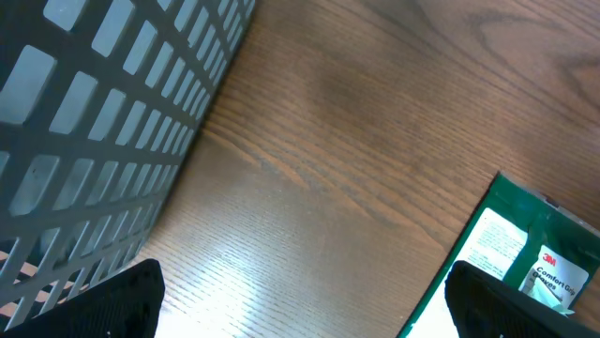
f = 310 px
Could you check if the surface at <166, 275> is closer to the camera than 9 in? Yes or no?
no
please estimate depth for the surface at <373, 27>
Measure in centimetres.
approximately 34.6 cm
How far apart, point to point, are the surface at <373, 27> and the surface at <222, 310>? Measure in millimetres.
approximately 356 mm
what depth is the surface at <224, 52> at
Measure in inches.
approximately 10.9 in
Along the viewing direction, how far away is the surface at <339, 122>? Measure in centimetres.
approximately 33.9 cm
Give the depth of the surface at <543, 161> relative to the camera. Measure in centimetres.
approximately 33.8 cm
